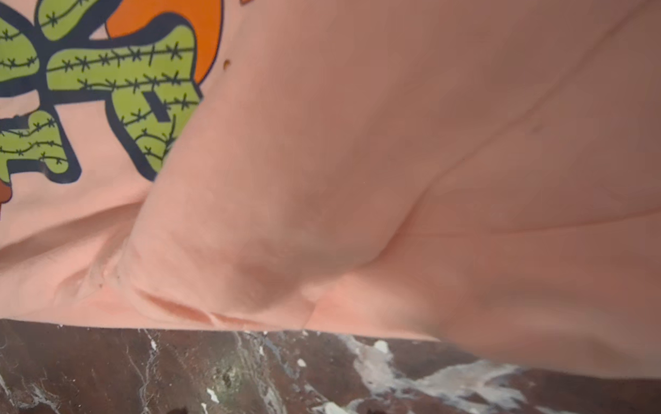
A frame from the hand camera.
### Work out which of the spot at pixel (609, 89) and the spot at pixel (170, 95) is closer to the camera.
Weighing the spot at pixel (609, 89) against the spot at pixel (170, 95) for camera distance, the nearer is the spot at pixel (609, 89).

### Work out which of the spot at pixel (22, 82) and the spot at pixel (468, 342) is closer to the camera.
Weighing the spot at pixel (22, 82) against the spot at pixel (468, 342) for camera distance, the nearer is the spot at pixel (468, 342).

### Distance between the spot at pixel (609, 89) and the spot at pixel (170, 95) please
A straight line from the spot at pixel (609, 89) to the spot at pixel (170, 95) would be 12.7 cm long.

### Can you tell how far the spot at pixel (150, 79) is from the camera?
The image puts the spot at pixel (150, 79) at a depth of 12.8 cm.

